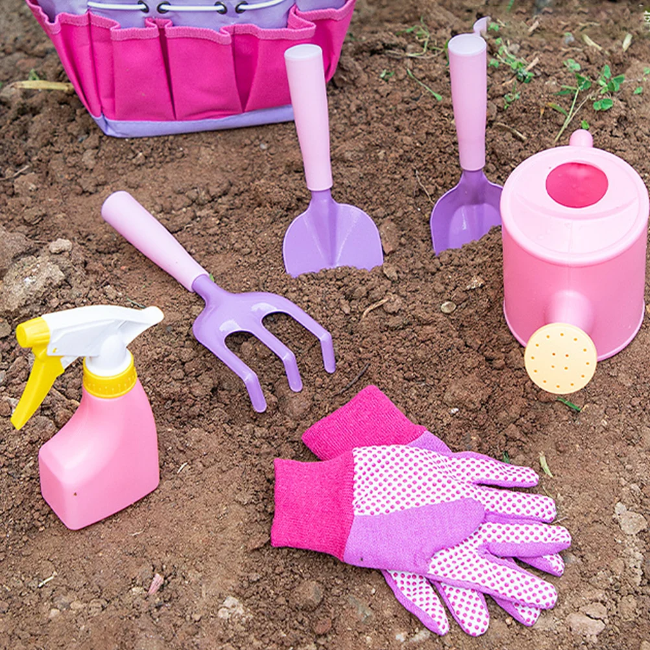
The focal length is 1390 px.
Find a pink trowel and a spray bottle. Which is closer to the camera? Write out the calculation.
Pink trowel: pixel (324, 213), depth ≈ 97.6 cm
Spray bottle: pixel (100, 416), depth ≈ 80.9 cm
Comparison: 80.9 < 97.6
Closer: spray bottle
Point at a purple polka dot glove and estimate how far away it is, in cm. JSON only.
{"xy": [410, 585], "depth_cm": 80.7}
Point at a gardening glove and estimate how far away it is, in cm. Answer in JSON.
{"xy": [416, 517], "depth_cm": 81.4}
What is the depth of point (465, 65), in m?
0.906
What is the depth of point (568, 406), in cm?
88.9
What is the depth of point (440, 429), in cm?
89.0
